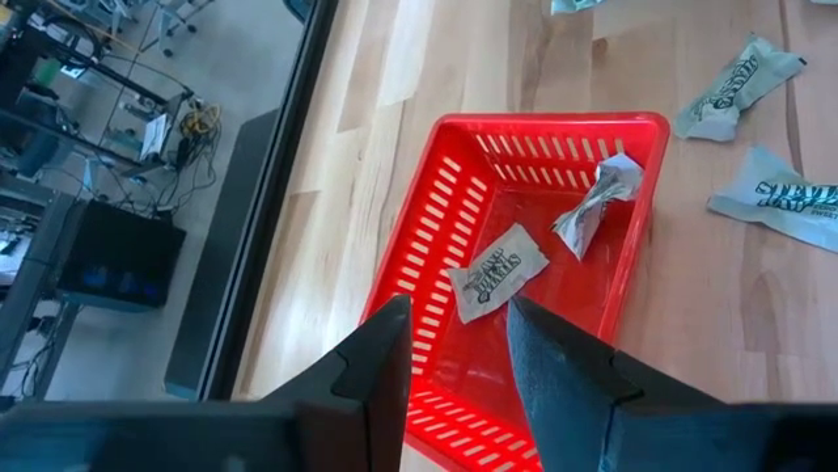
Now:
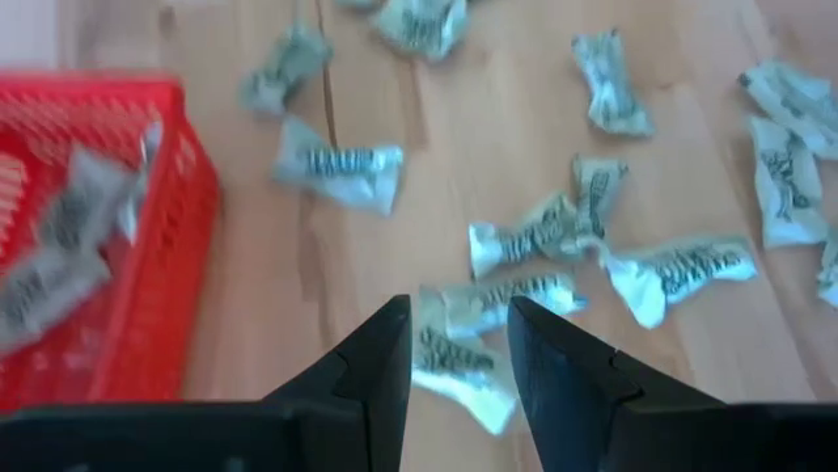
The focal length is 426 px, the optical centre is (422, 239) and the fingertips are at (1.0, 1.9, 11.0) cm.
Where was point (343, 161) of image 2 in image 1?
[823, 195]
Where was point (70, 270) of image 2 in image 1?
[521, 257]
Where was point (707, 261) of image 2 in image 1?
out of view
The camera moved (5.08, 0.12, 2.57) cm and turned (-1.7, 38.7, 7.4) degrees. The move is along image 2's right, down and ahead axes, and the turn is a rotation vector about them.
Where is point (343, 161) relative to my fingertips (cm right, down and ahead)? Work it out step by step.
Match in image 1: (823, 195)
Lens distortion: small
Without the rotation = (823, 195) rotated by (1.7, -38.7, -7.4) degrees = (451, 173)
Disparity in x = 451 - 343 = 108 px
Pixels from centre = 451 - 422 = 29 px
Depth = (focal length * move right - pixels from centre * move ahead) / disparity = (426 * 5.08 - 29 * 2.57) / 108 = (2164.08 - 74.53) / 108 = 2089.55 / 108 = 19.3 cm
Right of the camera = (x - centre x) * depth / focal length = (343 - 422) * 19.3 / 426 = -3.6 cm
Down from the camera = (y - centre y) * depth / focal length = (161 - 239) * 19.3 / 426 = -3.5 cm
Offset = (right, down, depth) - fingertips = (-3.6, -3.5, 19.3) - (1.0, 1.9, 11.0) = (-4.6, -5.4, 8.3) cm
Would the fingertips close on that exact spot? no
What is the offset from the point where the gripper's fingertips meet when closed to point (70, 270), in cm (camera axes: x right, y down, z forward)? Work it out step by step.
Match in image 1: (521, 257)
Lens distortion: small
Without the rotation = (521, 257) rotated by (1.7, -38.7, -7.4) degrees = (219, 251)
Disparity in x = 219 - 70 = 149 px
Pixels from centre = 219 - 422 = -203 px
Depth = (focal length * move right - pixels from centre * move ahead) / disparity = (426 * 5.08 - (-203) * 2.57) / 149 = (2164.08 - (-521.71)) / 149 = 2685.79 / 149 = 18.0 cm
Right of the camera ≈ -15.1 cm
Down from the camera ≈ 1.3 cm
Offset = (right, down, depth) - fingertips = (-15.1, 1.3, 18.0) - (1.0, 1.9, 11.0) = (-16.1, -0.6, 7.0) cm
Would the fingertips close on that exact spot? no
